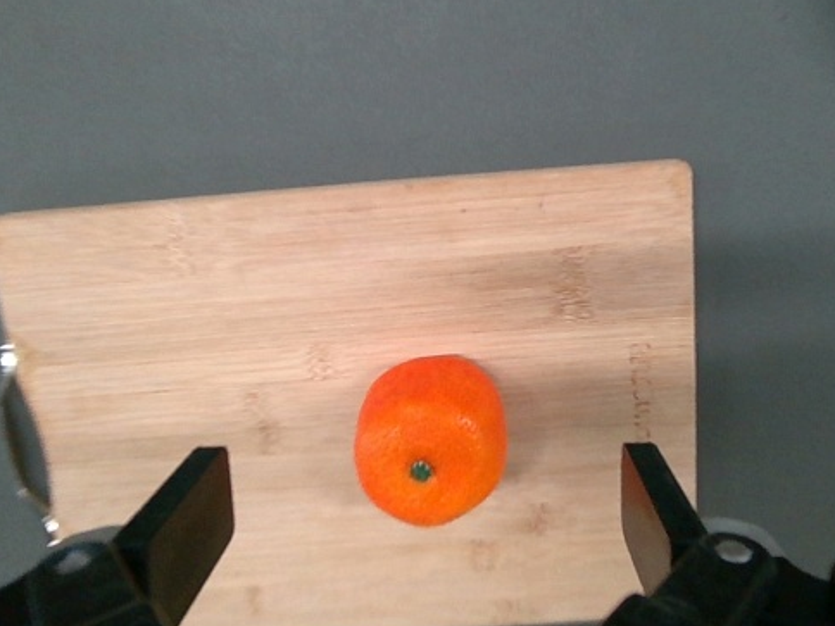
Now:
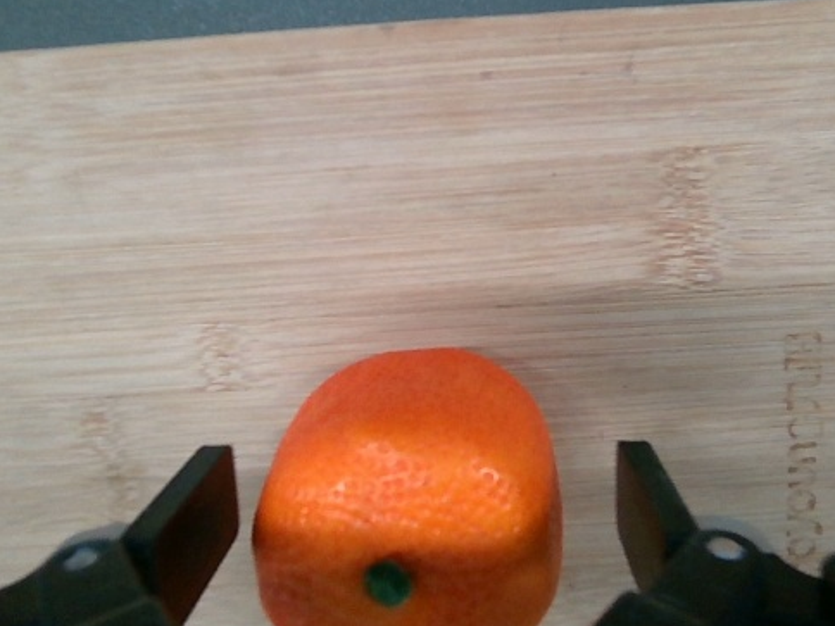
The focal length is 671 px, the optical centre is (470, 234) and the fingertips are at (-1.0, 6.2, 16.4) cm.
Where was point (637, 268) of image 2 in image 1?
[548, 310]
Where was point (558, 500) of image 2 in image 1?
[501, 434]
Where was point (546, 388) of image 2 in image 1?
[499, 375]
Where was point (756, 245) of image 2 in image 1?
[613, 297]
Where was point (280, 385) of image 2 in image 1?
[354, 376]
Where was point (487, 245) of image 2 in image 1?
[465, 300]
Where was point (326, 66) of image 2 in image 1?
[376, 207]
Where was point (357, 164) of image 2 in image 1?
[394, 258]
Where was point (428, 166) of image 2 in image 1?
[433, 259]
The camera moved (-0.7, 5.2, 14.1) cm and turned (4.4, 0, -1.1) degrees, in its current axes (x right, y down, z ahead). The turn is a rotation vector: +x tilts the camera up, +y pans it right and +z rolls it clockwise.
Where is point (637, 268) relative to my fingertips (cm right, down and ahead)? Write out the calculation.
Match in image 1: (548, 310)
Lens distortion: small
Corrected for the turn = (548, 310) rotated by (-4.4, 0, 1.1) degrees = (547, 364)
Shift in y = 364 - 268 = 96 px
Pixels from centre = 364 - 234 = 130 px
Depth = (focal length × move down - pixels from centre × move ahead) / shift = (671 × 5.2 - 130 × 14.1) / 96 = (3489.2 - 1833) / 96 = 1656.2 / 96 = 17.3 cm
Right of the camera = (x - centre x) × depth / focal length = (637 - 470) × 17.3 / 671 = 4.3 cm
Down from the camera = (y - centre y) × depth / focal length = (268 - 234) × 17.3 / 671 = 0.9 cm
Offset = (right, down, depth) - fingertips = (4.3, 0.9, 17.3) - (-1.0, 6.2, 16.4) = (5.3, -5.3, 0.9) cm
Between the fingers? no
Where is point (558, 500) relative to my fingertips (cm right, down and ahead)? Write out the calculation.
Match in image 1: (501, 434)
Lens distortion: small
Corrected for the turn = (501, 434) rotated by (-4.4, 0, 1.1) degrees = (497, 492)
Shift in x = 497 - 558 = -61 px
Pixels from centre = 497 - 470 = 27 px
Depth = (focal length × move right - pixels from centre × move ahead) / shift = (671 × (-0.7) - 27 × 14.1) / (-61) = (-469.7 - 380.7) / (-61) = -850.4 / (-61) = 13.9 cm
Right of the camera = (x - centre x) × depth / focal length = (558 - 470) × 13.9 / 671 = 1.8 cm
Down from the camera = (y - centre y) × depth / focal length = (500 - 234) × 13.9 / 671 = 5.5 cm
Offset = (right, down, depth) - fingertips = (1.8, 5.5, 13.9) - (-1.0, 6.2, 16.4) = (2.8, -0.7, -2.5) cm
Between the fingers? maybe
